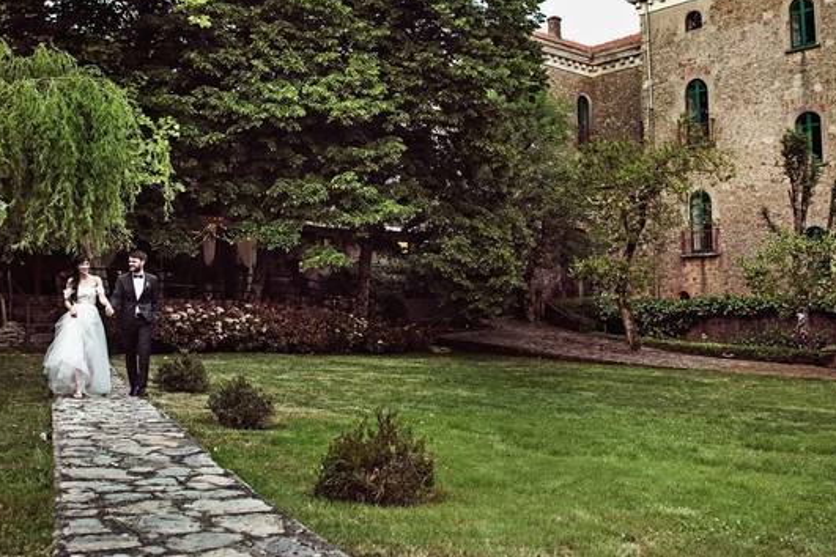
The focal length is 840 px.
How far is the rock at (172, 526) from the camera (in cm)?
475.0
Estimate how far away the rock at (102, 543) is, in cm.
432.4
